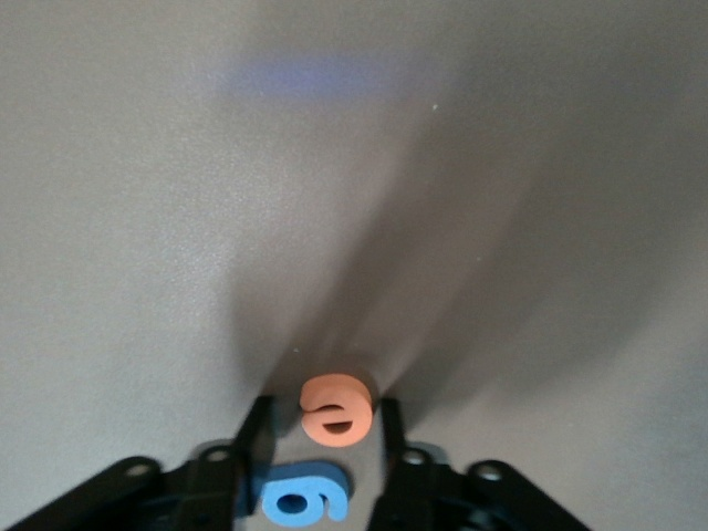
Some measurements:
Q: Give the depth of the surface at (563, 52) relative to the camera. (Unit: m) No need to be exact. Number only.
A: 0.12
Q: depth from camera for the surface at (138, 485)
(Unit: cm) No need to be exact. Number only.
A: 10
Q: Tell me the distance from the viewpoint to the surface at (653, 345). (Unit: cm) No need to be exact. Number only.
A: 15
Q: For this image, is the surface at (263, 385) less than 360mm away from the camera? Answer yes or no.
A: yes
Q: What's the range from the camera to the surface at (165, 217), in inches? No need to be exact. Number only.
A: 5
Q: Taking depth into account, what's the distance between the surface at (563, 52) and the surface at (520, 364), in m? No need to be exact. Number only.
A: 0.10
